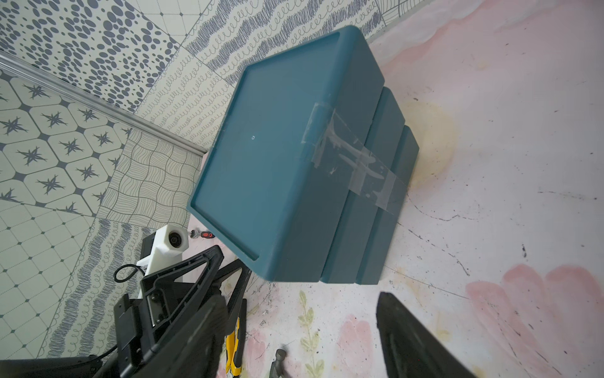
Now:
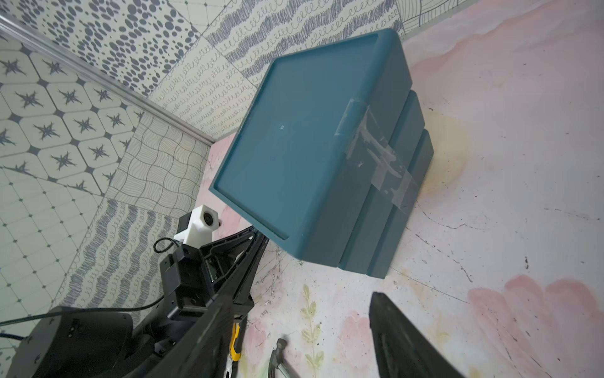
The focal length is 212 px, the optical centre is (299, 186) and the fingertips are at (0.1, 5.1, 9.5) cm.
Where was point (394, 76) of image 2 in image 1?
[362, 75]
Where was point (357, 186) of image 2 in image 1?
[332, 193]
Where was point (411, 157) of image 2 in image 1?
[393, 156]
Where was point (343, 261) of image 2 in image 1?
[325, 273]
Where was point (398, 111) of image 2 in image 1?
[372, 110]
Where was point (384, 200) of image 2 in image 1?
[367, 204]
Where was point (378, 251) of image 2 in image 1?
[367, 254]
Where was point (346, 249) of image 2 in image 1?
[328, 259]
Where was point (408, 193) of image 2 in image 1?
[395, 191]
